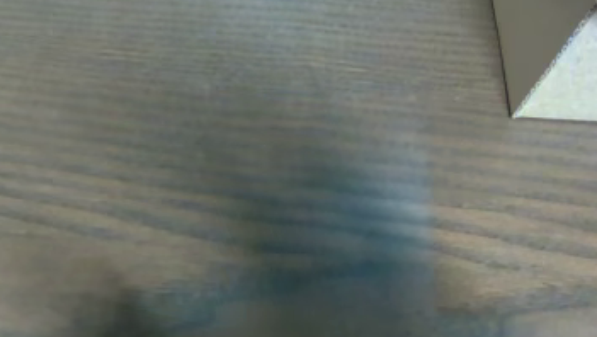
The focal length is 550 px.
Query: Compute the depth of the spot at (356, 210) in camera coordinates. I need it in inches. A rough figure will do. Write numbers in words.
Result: eight inches
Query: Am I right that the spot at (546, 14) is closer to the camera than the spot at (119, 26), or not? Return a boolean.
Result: true
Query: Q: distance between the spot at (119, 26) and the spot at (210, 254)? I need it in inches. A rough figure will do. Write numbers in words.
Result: four inches
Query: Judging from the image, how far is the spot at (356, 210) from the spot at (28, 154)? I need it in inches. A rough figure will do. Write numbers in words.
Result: five inches
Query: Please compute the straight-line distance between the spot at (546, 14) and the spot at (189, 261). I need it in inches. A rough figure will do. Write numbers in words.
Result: six inches
